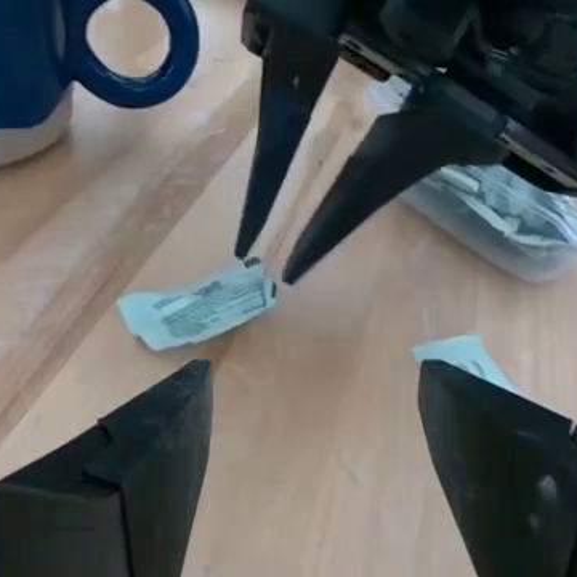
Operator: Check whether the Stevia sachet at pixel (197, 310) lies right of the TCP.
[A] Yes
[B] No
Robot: B
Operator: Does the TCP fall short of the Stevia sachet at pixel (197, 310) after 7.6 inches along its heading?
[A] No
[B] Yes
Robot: A
